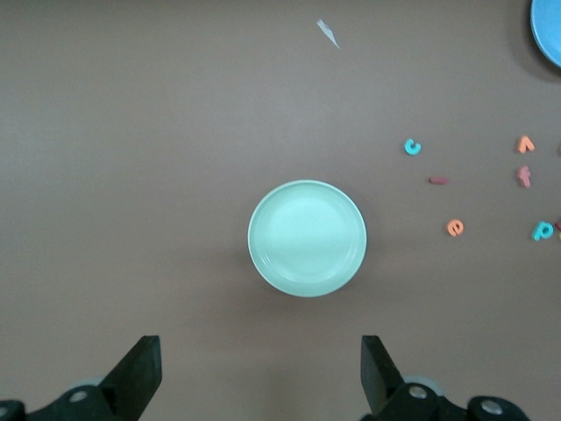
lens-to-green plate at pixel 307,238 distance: 58.5 centimetres
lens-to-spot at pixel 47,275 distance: 62.6 centimetres
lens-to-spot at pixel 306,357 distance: 61.9 centimetres
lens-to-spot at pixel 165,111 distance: 57.5 centimetres
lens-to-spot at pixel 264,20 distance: 54.7 centimetres
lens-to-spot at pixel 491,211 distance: 56.7 centimetres
